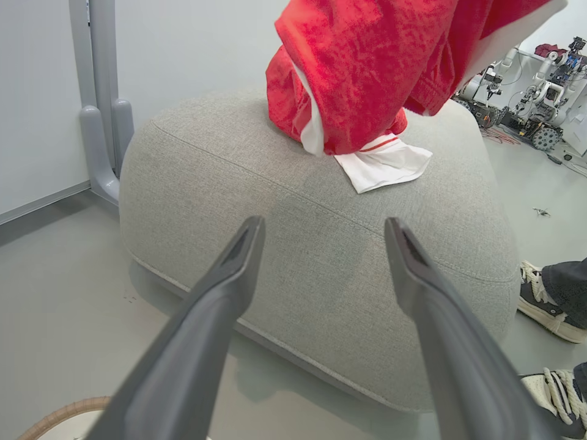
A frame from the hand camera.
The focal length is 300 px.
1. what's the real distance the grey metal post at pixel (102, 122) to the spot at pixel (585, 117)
The distance separating the grey metal post at pixel (102, 122) and the spot at pixel (585, 117) is roughly 160.4 inches.
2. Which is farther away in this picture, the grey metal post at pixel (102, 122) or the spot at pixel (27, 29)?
Of the grey metal post at pixel (102, 122) and the spot at pixel (27, 29), the one with the larger depth is the grey metal post at pixel (102, 122).
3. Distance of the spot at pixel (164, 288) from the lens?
The camera's distance to the spot at pixel (164, 288) comes out to 22.6 inches.
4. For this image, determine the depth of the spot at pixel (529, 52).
As far as I can tell, the spot at pixel (529, 52) is 109.9 inches from the camera.
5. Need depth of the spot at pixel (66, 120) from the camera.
The spot at pixel (66, 120) has a depth from the camera of 21.6 inches.
